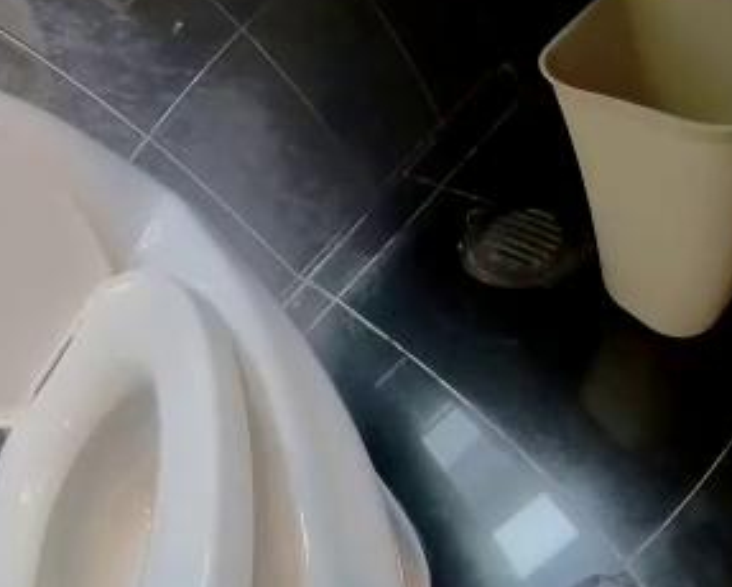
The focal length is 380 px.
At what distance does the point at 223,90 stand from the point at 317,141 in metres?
0.196

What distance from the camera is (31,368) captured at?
1.026 feet

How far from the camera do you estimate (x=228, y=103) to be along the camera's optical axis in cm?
62.0

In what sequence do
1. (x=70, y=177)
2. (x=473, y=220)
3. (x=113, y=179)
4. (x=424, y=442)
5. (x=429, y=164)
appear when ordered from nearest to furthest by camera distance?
(x=70, y=177) < (x=113, y=179) < (x=424, y=442) < (x=473, y=220) < (x=429, y=164)

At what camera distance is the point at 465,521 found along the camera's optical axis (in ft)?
1.488

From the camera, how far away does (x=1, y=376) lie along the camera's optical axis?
29.4 centimetres

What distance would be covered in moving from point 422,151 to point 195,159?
0.478 meters

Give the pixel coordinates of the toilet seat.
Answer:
(184,501)

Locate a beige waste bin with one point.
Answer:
[674,139]

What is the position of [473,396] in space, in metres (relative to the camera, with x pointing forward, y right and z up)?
(0.552, 0.151, -0.133)

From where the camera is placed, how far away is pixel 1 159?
266mm

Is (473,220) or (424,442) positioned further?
(473,220)

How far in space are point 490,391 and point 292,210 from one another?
473mm

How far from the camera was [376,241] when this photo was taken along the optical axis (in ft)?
2.673

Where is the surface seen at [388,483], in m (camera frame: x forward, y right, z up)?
(0.521, 0.046, -0.258)

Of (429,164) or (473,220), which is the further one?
(429,164)

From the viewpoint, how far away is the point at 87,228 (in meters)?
0.319

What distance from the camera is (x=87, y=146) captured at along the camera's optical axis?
1.281 feet

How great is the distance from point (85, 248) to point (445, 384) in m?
0.497
